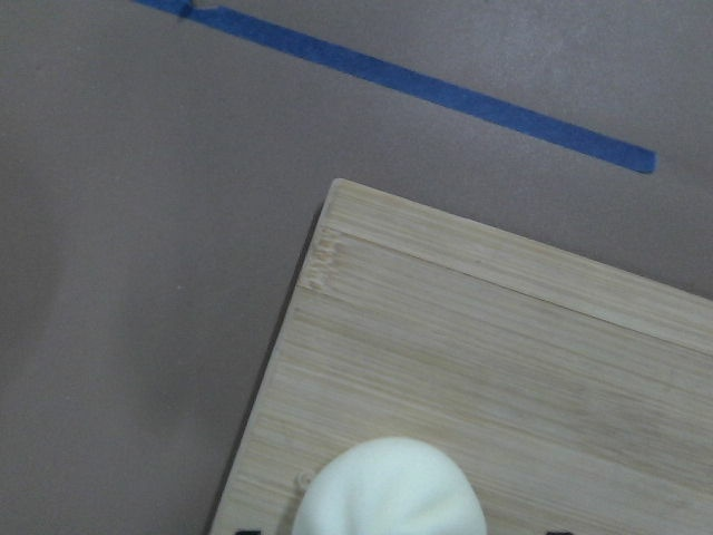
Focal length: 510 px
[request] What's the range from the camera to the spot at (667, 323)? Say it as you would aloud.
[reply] eighteen centimetres
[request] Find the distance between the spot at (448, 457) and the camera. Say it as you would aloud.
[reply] eighteen centimetres
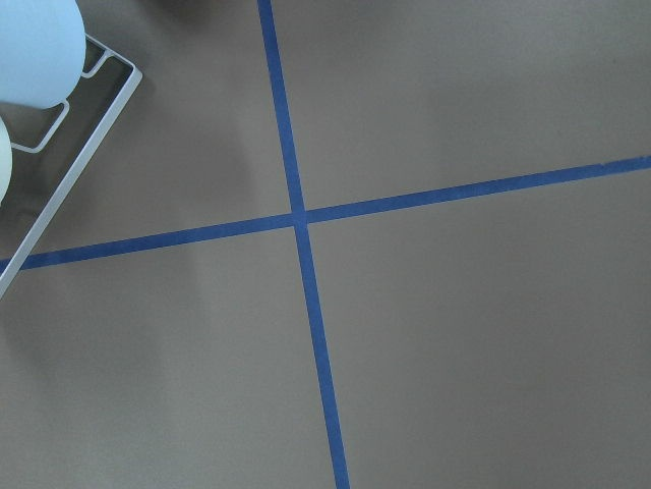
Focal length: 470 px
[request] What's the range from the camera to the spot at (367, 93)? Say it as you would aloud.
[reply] thirty-six centimetres
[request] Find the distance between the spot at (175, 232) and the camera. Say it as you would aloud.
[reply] thirty-six centimetres
